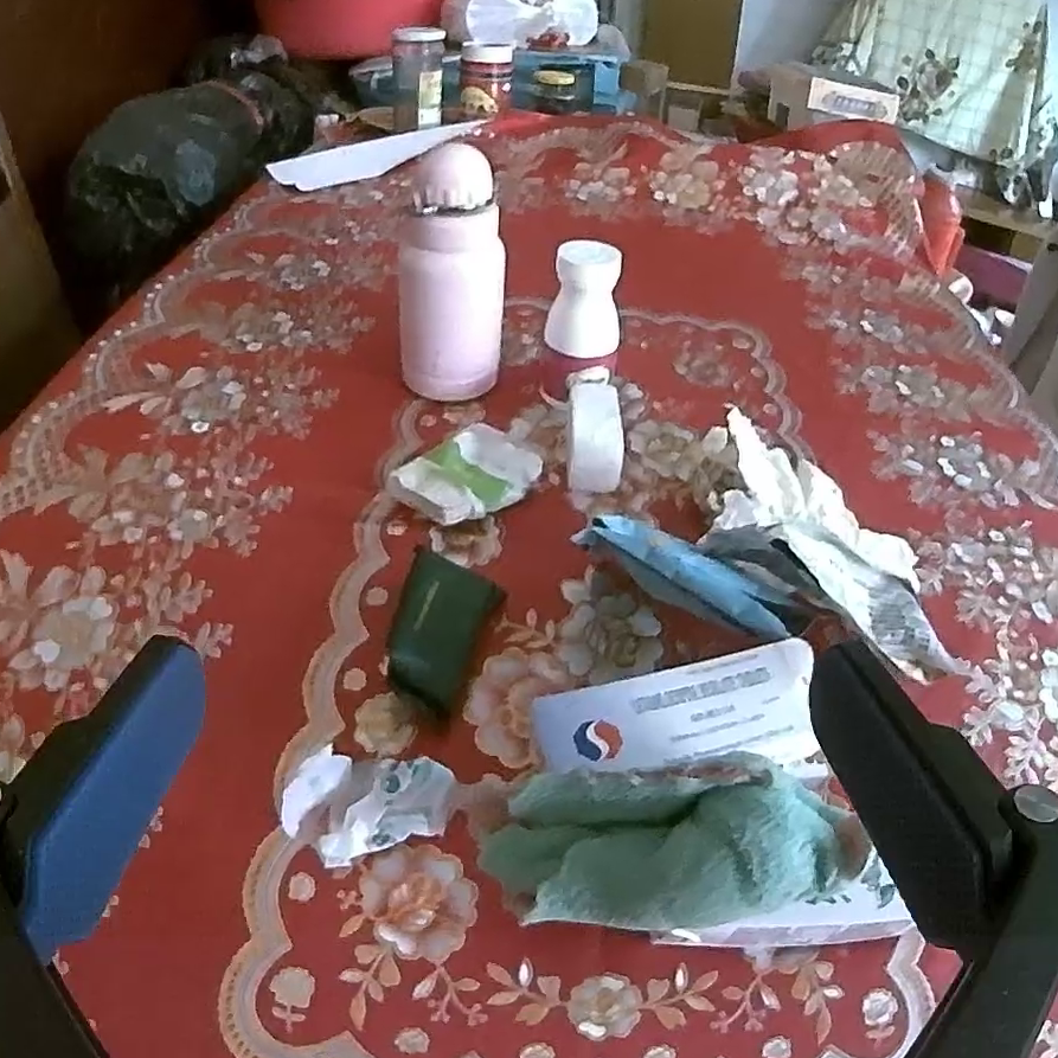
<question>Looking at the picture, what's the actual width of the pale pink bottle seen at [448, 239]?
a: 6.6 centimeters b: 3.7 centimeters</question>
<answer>a: 6.6 centimeters</answer>
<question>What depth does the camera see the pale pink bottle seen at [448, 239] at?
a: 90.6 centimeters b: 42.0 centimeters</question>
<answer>b: 42.0 centimeters</answer>
